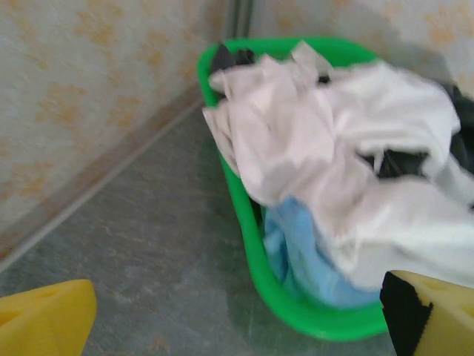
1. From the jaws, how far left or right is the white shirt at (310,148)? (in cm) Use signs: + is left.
-6
